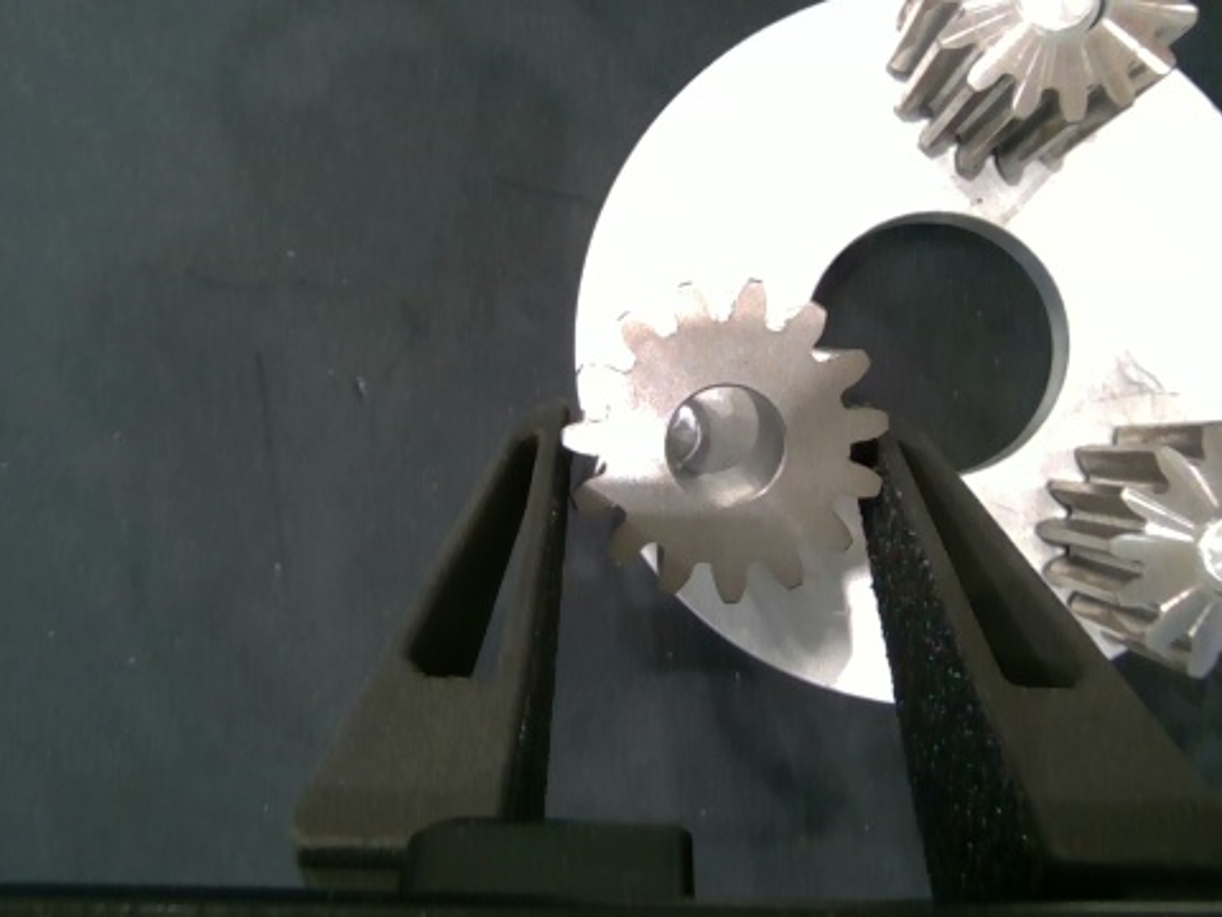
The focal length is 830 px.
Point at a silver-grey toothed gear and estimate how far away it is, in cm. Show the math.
Position in the image: (739, 495)
Edge pixels: (659, 577), (804, 305)
Span in the image = √((804 - 659)² + (577 - 305)²) = 308 px
Real span ≈ 4.0 cm
Distance from the camera = focal length · real span / span in the image = 830 · 4.0 / 308 = 10.8 cm
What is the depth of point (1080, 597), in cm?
15.3
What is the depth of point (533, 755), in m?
0.078
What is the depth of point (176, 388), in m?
0.168
